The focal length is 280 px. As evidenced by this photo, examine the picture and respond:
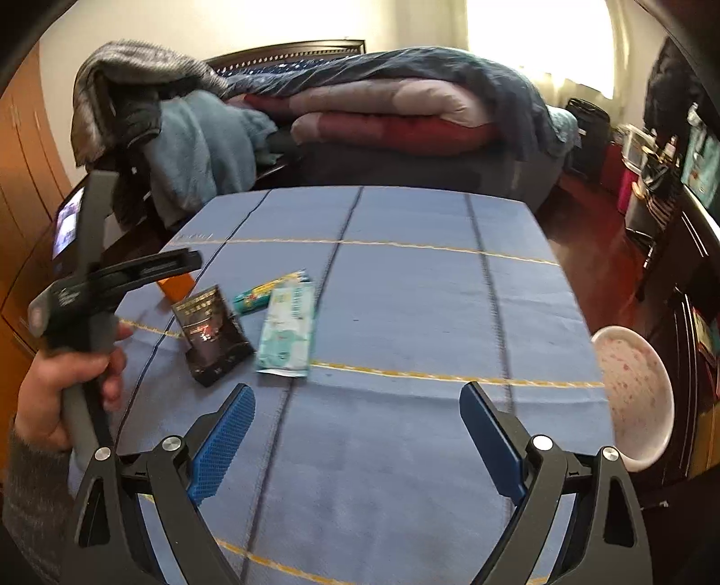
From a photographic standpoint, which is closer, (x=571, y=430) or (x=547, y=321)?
(x=571, y=430)

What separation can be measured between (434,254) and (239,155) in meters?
0.587

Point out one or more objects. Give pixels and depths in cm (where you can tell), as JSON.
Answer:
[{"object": "dark packet", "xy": [211, 334], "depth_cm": 21.1}, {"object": "mint-green wrapper", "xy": [287, 332], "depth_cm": 21.6}, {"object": "pink bin", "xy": [635, 395]}]

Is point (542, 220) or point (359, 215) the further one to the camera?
point (542, 220)

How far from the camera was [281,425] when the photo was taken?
178mm

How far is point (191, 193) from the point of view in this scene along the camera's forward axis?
507mm

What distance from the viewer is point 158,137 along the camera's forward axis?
415 mm

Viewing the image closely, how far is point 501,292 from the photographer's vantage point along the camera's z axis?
9.48 inches

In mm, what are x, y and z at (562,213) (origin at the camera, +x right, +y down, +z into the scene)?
(1255, -582, 1251)

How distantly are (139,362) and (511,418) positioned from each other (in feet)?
1.035

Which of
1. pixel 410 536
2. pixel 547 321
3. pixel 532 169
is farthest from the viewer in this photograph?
pixel 532 169

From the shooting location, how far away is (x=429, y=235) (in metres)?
0.307

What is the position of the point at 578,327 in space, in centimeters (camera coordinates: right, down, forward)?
(21.7, 1.8, 20.3)

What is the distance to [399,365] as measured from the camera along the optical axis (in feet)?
0.664

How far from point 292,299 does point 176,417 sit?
147 mm

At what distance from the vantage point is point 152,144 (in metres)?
0.415

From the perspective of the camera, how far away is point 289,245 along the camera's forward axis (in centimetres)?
31.7

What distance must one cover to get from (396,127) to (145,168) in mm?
601
